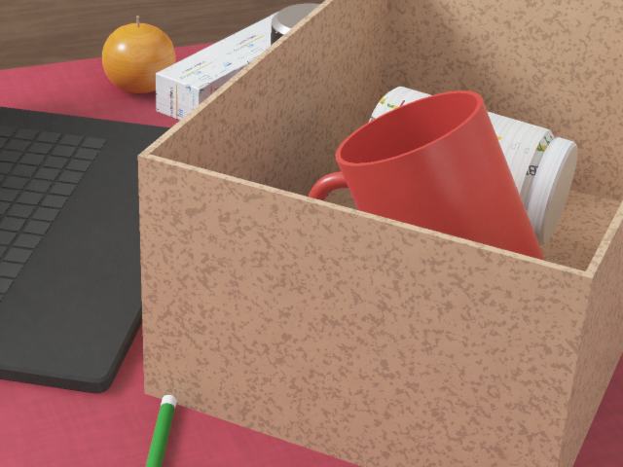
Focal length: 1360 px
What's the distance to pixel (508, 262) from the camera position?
69.0 cm.

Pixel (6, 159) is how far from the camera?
106.6 cm.

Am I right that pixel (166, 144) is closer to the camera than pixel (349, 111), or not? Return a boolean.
True

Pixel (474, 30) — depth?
105.3 cm.

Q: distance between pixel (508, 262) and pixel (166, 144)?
21.4 cm.

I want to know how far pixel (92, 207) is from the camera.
101.2 cm.

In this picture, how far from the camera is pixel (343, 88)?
102.9 cm.

